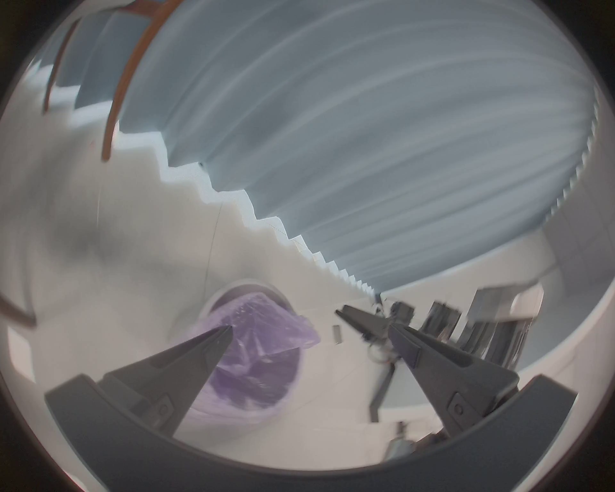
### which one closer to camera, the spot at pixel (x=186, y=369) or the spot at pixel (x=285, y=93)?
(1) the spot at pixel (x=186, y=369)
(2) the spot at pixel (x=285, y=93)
1

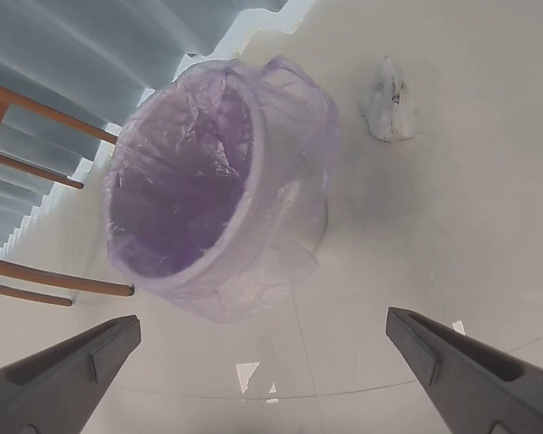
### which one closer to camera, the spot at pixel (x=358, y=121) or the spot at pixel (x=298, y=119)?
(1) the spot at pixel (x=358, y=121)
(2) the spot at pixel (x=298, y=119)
2

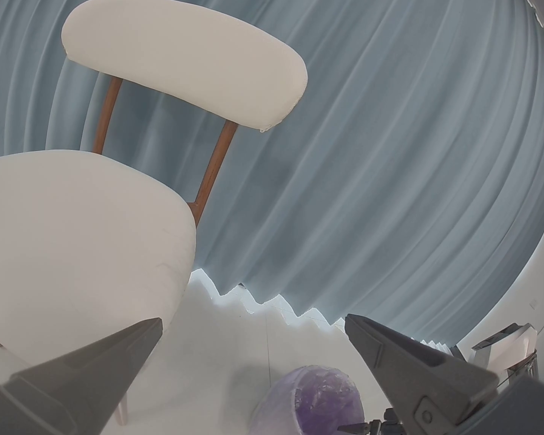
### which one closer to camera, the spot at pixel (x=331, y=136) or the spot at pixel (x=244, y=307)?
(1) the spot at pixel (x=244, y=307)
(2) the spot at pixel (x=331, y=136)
2

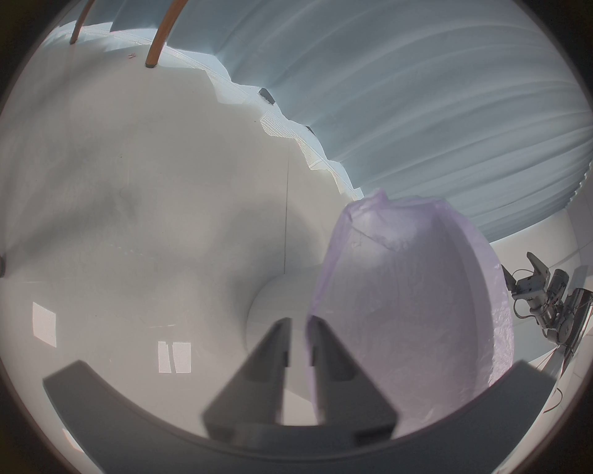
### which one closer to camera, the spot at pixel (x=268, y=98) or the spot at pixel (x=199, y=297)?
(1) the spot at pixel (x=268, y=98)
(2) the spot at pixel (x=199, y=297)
2

